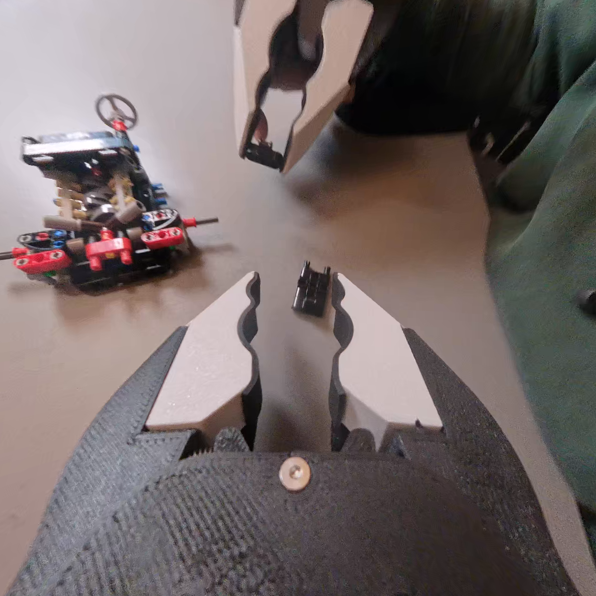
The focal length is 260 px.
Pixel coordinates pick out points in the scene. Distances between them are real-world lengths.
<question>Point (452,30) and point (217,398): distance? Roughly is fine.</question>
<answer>34 cm.</answer>
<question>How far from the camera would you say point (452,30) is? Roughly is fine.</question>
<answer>22 cm.</answer>
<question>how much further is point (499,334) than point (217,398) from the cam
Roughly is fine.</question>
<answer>13 cm.</answer>
